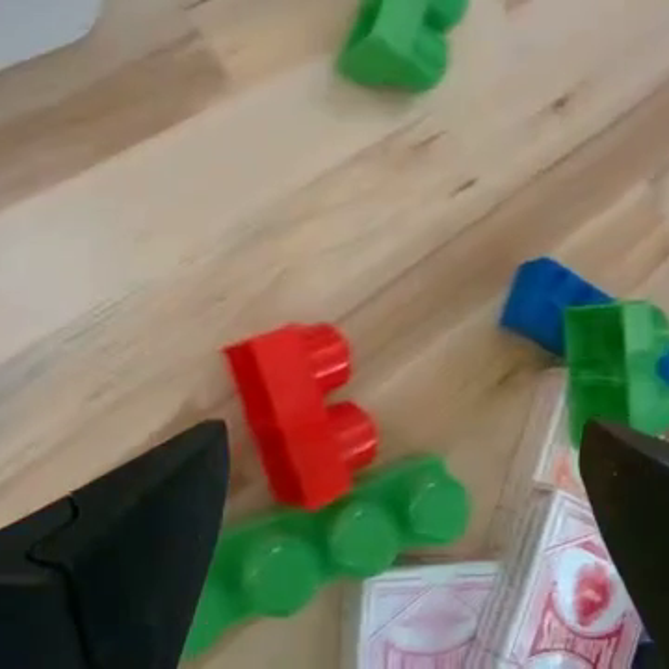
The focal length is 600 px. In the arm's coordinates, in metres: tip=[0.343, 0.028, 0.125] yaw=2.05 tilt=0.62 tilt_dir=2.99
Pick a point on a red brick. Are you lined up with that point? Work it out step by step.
Red brick: at (301, 409)
Spot straight below the gripper: (269, 437)
Offset right in the image ≈ 0.010 m
Offset up in the image ≈ 0.009 m
Image right, in the arm's axes = (cos(yaw), sin(yaw)) = (cos(2.05), sin(2.05)) = (-0.461, 0.887)
Image up, in the arm's axes = (-sin(yaw), cos(yaw)) = (-0.887, -0.461)
Move = offset right * image right + offset up * image up = 0.010 * (-0.461, 0.887) + 0.009 * (-0.887, -0.461) = (-0.013, 0.005) m
Goal = tip + move = (0.343, 0.028) + (-0.013, 0.005) = (0.330, 0.033) m
Length of the move = sqrt((-0.013)^2 + 0.005^2) = 0.014 m
Lined up (within 0.02 m)? 0.014 < 0.02, so yes
